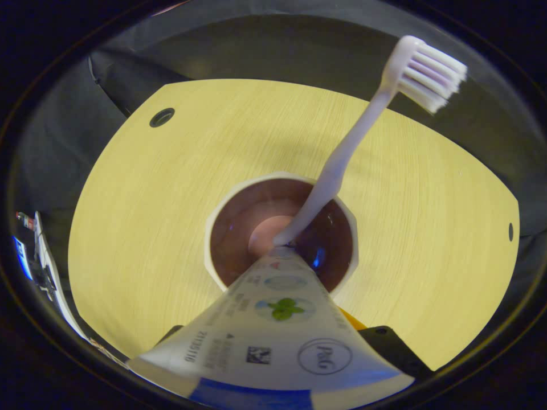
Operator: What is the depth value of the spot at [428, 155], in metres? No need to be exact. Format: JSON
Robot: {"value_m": 0.20}
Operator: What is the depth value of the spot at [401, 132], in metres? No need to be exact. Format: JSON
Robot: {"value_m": 0.21}
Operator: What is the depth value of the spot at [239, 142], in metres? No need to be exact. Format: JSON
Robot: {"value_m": 0.22}
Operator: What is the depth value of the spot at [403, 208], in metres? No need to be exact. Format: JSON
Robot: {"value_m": 0.18}
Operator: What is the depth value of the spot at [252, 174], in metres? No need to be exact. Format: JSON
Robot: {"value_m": 0.20}
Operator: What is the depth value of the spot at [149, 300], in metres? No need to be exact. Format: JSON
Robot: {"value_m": 0.16}
